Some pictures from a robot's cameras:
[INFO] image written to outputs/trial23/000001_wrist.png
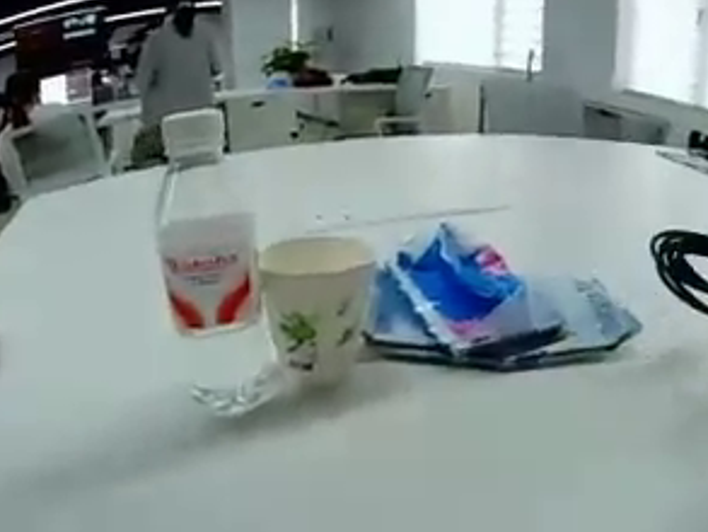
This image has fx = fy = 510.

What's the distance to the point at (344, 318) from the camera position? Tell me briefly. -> The camera is 30.3 cm from the point at (344, 318).
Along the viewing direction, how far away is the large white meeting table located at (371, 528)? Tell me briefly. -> It's about 21.8 cm away.
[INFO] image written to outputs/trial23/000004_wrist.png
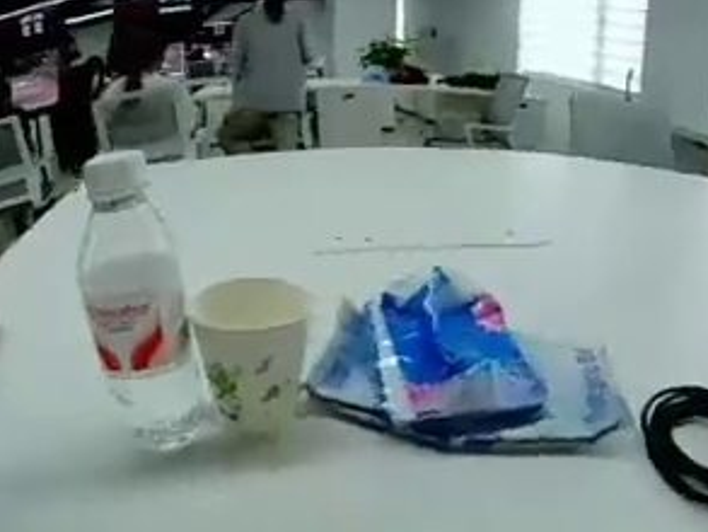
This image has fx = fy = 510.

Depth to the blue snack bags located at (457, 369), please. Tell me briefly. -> The blue snack bags located at (457, 369) sits about 31.4 cm away.
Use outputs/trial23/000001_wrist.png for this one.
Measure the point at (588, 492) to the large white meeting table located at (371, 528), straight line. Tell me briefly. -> It's about 11.9 cm.
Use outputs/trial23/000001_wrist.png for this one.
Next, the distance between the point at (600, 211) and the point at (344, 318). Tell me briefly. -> I'd say 56.0 cm.
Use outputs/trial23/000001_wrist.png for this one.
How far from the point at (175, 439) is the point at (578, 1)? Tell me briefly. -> ~348.5 cm
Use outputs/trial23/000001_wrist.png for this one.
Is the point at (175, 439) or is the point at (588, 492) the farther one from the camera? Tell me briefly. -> The farther one is the point at (175, 439).
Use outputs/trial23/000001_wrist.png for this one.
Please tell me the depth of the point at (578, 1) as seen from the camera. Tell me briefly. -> It's roughly 278.5 cm from the lens.
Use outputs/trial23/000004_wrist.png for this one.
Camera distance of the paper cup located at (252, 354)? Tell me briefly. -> The paper cup located at (252, 354) sits about 27.0 cm away.
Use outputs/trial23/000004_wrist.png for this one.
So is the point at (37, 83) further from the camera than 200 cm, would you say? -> yes
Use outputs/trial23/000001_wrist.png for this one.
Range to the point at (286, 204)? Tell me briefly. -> Around 69.9 cm.
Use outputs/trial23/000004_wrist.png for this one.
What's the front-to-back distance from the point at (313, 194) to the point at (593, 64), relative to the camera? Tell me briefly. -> Around 270.0 cm, I think.
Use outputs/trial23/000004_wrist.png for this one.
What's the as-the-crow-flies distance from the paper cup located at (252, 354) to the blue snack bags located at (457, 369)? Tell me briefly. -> My estimate is 13.0 cm.
